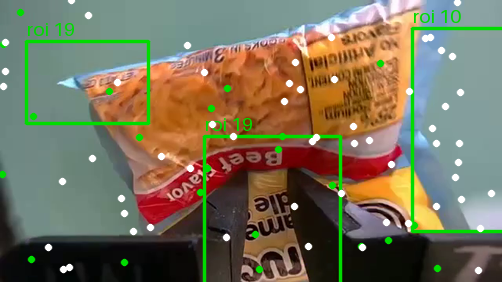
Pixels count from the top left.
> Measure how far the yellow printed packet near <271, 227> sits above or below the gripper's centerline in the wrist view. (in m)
down: 0.010 meters
